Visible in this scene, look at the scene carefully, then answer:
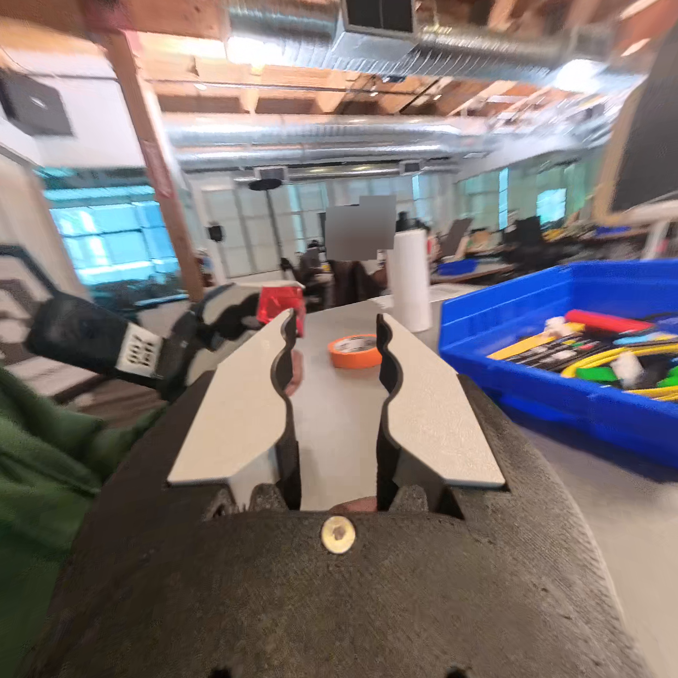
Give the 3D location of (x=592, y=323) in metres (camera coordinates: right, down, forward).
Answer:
(0.345, -0.021, 0.388)

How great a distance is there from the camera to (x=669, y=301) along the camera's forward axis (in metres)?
0.352

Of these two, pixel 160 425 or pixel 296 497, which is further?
pixel 296 497

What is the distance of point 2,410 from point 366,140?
5.925 metres

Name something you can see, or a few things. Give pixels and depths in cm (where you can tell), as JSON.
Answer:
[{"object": "orange tape roll", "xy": [355, 351]}, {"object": "blue bin", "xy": [513, 352], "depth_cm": 35.1}, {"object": "table", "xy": [337, 422], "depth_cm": 30.7}]

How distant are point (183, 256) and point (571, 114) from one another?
265.83 inches

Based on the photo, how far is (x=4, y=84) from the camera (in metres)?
2.662

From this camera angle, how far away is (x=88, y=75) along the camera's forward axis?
2945 mm

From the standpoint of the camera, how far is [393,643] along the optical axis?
3.9 cm

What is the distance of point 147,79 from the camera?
313.9 centimetres

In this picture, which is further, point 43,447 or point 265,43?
point 265,43

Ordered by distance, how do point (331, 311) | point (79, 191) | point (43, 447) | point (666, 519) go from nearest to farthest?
point (666, 519) < point (43, 447) < point (331, 311) < point (79, 191)

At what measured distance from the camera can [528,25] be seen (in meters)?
3.530

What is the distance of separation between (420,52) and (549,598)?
3.656m

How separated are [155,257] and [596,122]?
25.105 feet

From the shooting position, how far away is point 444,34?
252.6 cm

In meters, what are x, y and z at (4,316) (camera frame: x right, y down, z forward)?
(-0.566, -0.039, 0.481)

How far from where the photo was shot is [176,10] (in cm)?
228.9
